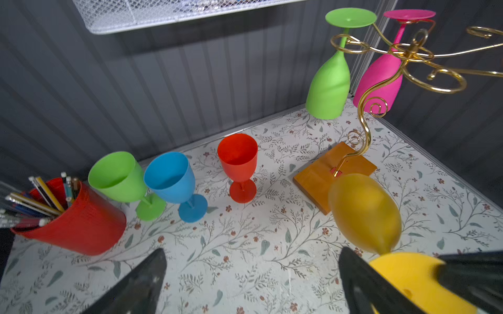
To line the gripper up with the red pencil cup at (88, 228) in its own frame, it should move 32.1 cm left and 18.6 cm down.
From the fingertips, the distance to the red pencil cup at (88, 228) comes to 42.0 cm.
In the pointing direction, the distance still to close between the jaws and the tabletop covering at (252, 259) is 19.3 cm.
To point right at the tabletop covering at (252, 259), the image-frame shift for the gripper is down.
